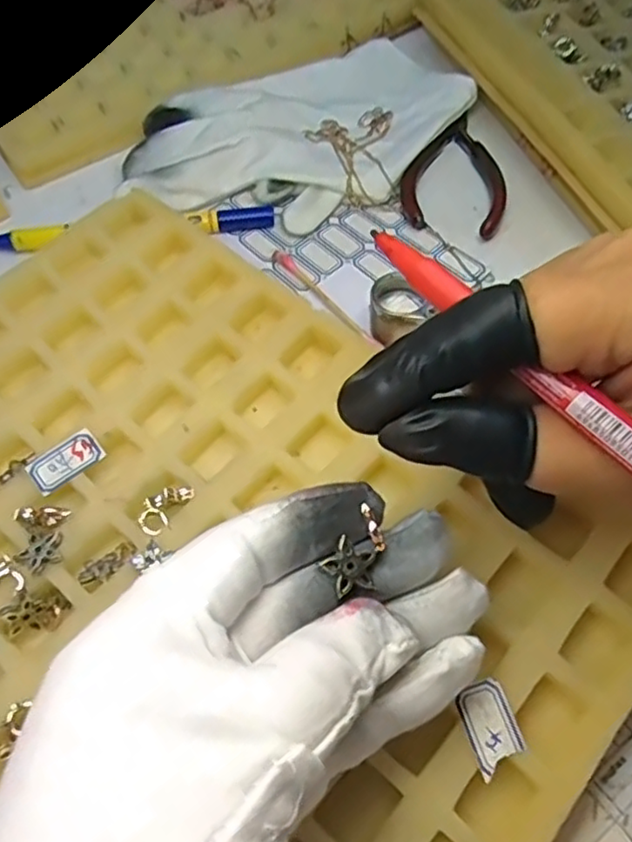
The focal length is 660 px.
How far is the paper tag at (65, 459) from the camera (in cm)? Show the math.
Edges: (33, 482), (96, 439)
Actual size ≈ 2.6 cm
Size in the image = √((96 - 33)² + (482 - 439)²) = 76 px
Distance from the camera = focal length · actual size / size in the image = 660 · 2.6 / 76 = 22.6 cm
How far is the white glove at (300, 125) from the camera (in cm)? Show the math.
Edges: (120, 191), (477, 92)
Actual size ≈ 18.1 cm
Size in the image = √((477 - 120)² + (191 - 92)²) = 370 px
Distance from the camera = focal length · actual size / size in the image = 660 · 18.1 / 370 = 32.3 cm
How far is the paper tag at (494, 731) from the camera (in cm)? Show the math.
Edges: (460, 691), (493, 777)
Actual size ≈ 2.5 cm
Size in the image = √((493 - 460)² + (777 - 691)²) = 92 px
Distance from the camera = focal length · actual size / size in the image = 660 · 2.5 / 92 = 17.9 cm
